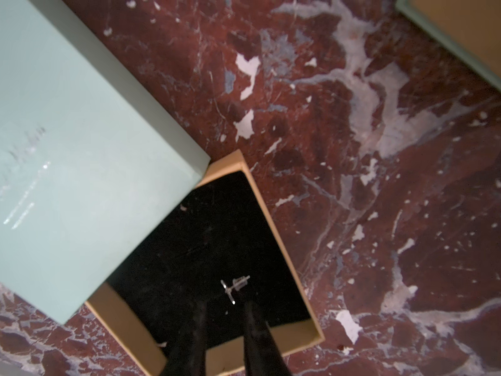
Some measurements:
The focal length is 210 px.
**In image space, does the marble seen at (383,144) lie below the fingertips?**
No

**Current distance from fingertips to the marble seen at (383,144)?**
About 0.104 m

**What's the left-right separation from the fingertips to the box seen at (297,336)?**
Right 0.036 m

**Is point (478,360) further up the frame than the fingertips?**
No

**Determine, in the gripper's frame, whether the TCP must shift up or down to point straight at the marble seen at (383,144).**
Up

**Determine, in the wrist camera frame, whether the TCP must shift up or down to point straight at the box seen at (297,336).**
Down

